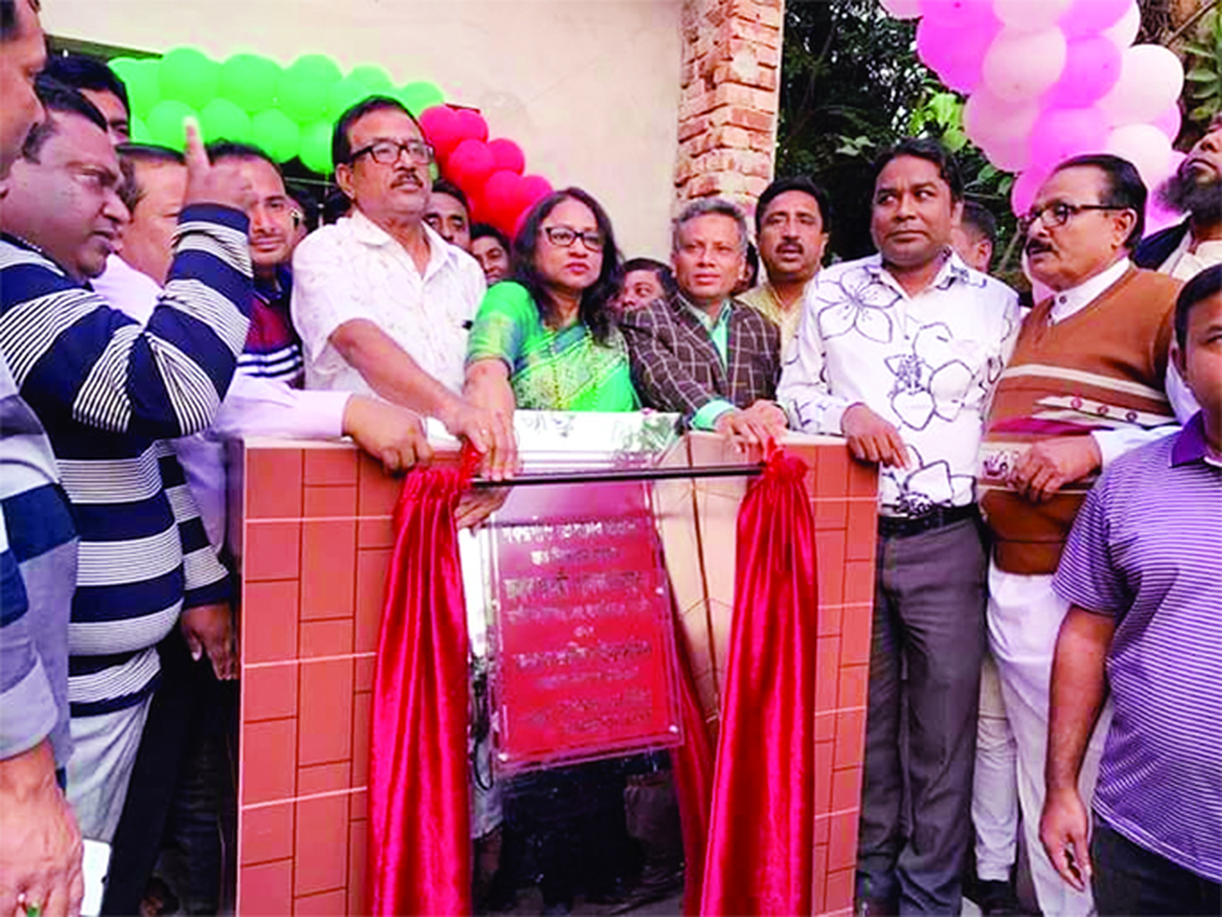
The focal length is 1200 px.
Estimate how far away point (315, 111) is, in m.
3.559
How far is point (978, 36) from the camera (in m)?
2.869
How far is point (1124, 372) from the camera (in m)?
2.109
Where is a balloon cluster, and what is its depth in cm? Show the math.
Location: (254, 99)
Opposite edges: (129, 95), (440, 102)
Size in the image = sqrt((440 - 129)^2 + (102 - 95)^2) = 311 px
Real size: about 91.3 cm
Distance = focal length * real size / size in the image = 1200 * 91.3 / 311 = 352.3 cm
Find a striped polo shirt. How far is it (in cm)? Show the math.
Location: (1158, 644)
Opposite edges: (1147, 447), (1172, 862)
Size in the image = sqrt((1172 - 1147)^2 + (862 - 447)^2) = 416 px
Real size: about 63.2 cm
Distance = focal length * real size / size in the image = 1200 * 63.2 / 416 = 182.3 cm
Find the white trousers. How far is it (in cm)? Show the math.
Location: (994, 783)
Opposite edges: (990, 653), (997, 880)
Size in the image = sqrt((997 - 990)^2 + (880 - 653)^2) = 227 px
Real size: about 43.4 cm
Distance = focal length * real size / size in the image = 1200 * 43.4 / 227 = 229.4 cm
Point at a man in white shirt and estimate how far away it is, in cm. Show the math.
Location: (393, 286)
Opposite edges: (347, 111), (486, 472)
Size in the image = sqrt((486 - 347)^2 + (472 - 111)^2) = 387 px
Real size: about 69.2 cm
Distance = focal length * real size / size in the image = 1200 * 69.2 / 387 = 214.6 cm
